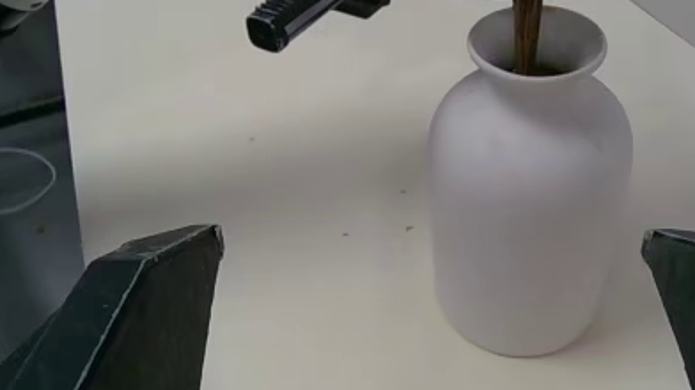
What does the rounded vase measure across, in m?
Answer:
I'd put it at 0.075 meters.
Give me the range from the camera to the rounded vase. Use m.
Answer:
I'd say 0.247 meters.
